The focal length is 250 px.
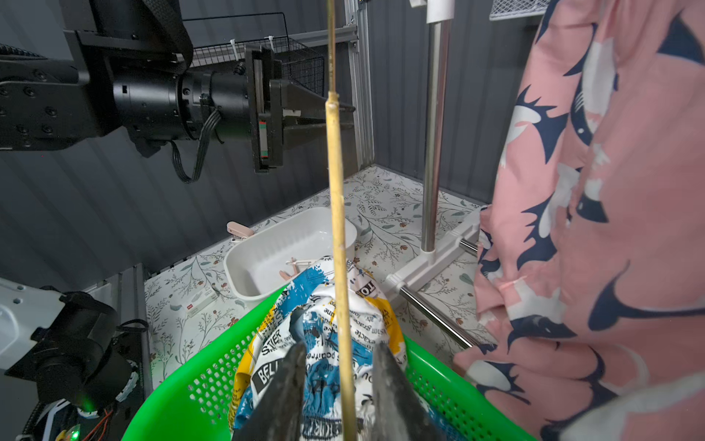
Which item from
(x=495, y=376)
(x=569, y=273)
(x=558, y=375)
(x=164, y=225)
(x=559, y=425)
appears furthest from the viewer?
(x=164, y=225)

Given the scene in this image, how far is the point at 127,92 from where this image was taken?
0.634 ft

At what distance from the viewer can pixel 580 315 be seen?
15.5cm

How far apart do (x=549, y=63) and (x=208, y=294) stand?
620 millimetres

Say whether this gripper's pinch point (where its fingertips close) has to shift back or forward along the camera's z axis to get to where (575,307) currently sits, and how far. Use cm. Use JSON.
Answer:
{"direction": "forward", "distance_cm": 6.9}

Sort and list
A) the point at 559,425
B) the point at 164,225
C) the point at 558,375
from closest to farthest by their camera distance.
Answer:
the point at 559,425 → the point at 558,375 → the point at 164,225

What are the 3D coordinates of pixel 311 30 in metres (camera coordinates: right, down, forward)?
(-0.079, -0.459, 0.652)

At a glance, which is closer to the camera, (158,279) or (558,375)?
(558,375)

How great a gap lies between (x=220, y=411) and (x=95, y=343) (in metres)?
0.169

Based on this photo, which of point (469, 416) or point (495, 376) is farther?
point (495, 376)

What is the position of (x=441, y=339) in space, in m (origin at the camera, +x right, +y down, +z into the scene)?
(0.144, 0.166, 0.358)

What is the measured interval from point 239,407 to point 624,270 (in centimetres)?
34.1

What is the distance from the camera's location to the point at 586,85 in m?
0.219

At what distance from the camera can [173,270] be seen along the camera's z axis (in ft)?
1.843

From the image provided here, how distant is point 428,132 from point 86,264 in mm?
735

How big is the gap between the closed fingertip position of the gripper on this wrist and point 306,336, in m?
0.182

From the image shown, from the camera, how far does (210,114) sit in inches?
8.23

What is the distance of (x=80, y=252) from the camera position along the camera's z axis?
526 mm

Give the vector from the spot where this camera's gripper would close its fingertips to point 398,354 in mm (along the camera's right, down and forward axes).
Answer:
(54, 73, 143)

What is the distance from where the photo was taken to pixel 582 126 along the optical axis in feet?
0.739

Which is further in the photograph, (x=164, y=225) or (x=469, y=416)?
(x=164, y=225)

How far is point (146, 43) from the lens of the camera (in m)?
0.180

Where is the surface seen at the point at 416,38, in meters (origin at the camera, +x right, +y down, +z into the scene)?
(0.185, -0.408, 0.606)

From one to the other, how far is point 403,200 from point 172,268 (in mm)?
584

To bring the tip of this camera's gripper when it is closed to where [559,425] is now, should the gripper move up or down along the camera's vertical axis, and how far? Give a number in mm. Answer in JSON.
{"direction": "down", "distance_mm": 63}

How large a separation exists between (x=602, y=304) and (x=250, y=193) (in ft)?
2.296

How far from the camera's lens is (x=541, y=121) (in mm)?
291
